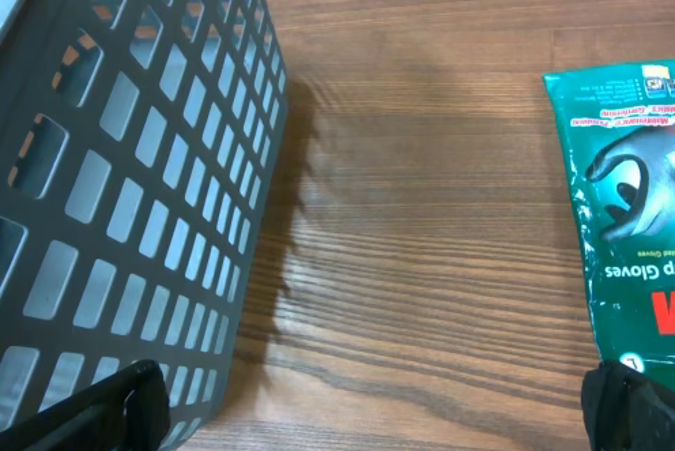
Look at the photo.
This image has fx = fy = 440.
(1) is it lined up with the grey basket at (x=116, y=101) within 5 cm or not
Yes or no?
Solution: no
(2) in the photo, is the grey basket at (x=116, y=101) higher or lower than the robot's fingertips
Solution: Higher.
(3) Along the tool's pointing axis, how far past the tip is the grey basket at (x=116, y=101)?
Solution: Roughly 11.0 cm.
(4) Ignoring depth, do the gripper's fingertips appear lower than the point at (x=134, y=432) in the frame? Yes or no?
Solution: No.
